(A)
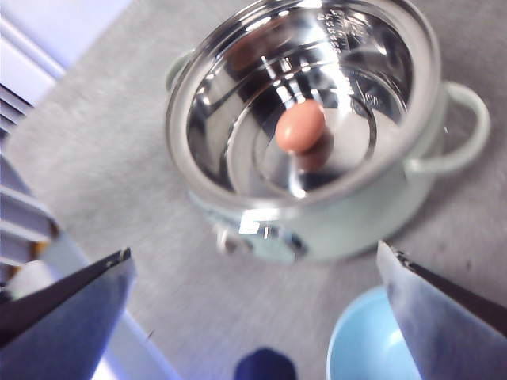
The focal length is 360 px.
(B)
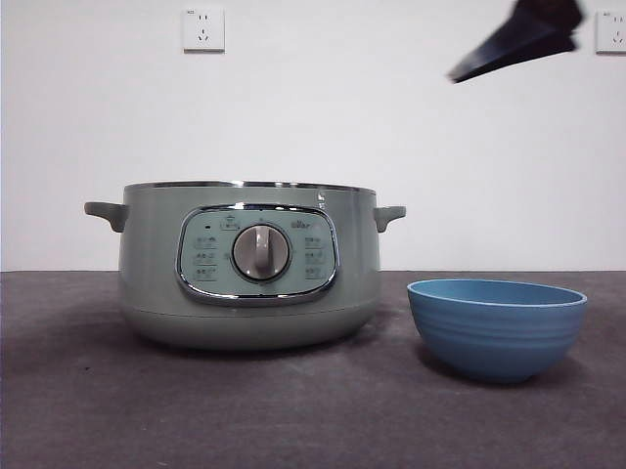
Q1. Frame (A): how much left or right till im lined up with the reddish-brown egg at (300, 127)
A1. Right 39 mm.

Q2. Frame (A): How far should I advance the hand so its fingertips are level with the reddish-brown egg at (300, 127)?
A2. 223 mm.

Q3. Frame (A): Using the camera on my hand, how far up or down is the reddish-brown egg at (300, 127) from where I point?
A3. Up 5 mm.

